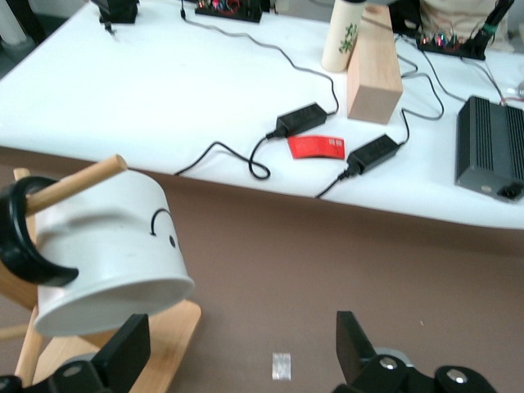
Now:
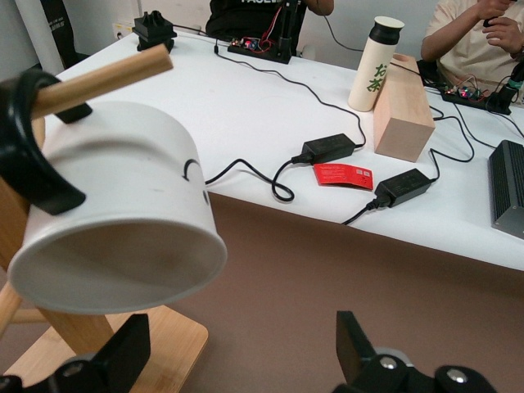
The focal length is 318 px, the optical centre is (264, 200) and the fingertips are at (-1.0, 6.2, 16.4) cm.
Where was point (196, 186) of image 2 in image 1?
[163, 238]
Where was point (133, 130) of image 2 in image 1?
[105, 202]
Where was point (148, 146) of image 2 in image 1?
[119, 215]
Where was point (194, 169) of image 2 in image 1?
[161, 219]
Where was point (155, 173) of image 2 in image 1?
[127, 239]
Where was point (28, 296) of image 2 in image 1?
[49, 334]
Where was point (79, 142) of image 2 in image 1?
[65, 220]
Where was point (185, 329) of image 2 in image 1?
[181, 309]
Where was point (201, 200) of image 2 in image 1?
[167, 249]
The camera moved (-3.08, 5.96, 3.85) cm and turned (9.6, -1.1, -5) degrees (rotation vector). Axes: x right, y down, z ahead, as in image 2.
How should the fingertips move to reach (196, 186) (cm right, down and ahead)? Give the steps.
Same point in image 1: (163, 238)
Lens distortion: small
With the camera's turn undone = (163, 238) rotated by (-9.6, 1.1, 5) degrees = (161, 284)
Shift in y = 284 - 186 = 98 px
Pixels from centre = 284 - 200 = 84 px
Depth = (focal length × move down - pixels from centre × move ahead) / shift = (318 × 5.96 - 84 × 3.85) / 98 = (1895.28 - 323.4) / 98 = 1571.88 / 98 = 16.0 cm
Right of the camera = (x - centre x) × depth / focal length = (196 - 264) × 16.0 / 318 = -3.4 cm
Down from the camera = (y - centre y) × depth / focal length = (186 - 200) × 16.0 / 318 = -0.7 cm
From the fingertips = (right, down, depth) - fingertips = (-3.4, -0.7, 16.0) - (-1.0, 6.2, 16.4) = (-2.4, -6.9, -0.4) cm
Would the fingertips close on that exact spot? no
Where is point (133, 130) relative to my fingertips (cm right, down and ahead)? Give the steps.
Same point in image 1: (105, 202)
Lens distortion: small
With the camera's turn undone = (105, 202) rotated by (-9.6, 1.1, 5) degrees = (109, 242)
Shift in y = 242 - 130 = 112 px
Pixels from centre = 242 - 200 = 42 px
Depth = (focal length × move down - pixels from centre × move ahead) / shift = (318 × 5.96 - 42 × 3.85) / 112 = (1895.28 - 161.7) / 112 = 1733.58 / 112 = 15.5 cm
Right of the camera = (x - centre x) × depth / focal length = (133 - 264) × 15.5 / 318 = -6.4 cm
Down from the camera = (y - centre y) × depth / focal length = (130 - 200) × 15.5 / 318 = -3.4 cm
From the fingertips = (right, down, depth) - fingertips = (-6.4, -3.4, 15.5) - (-1.0, 6.2, 16.4) = (-5.4, -9.6, -0.9) cm
Would the fingertips close on that exact spot? no
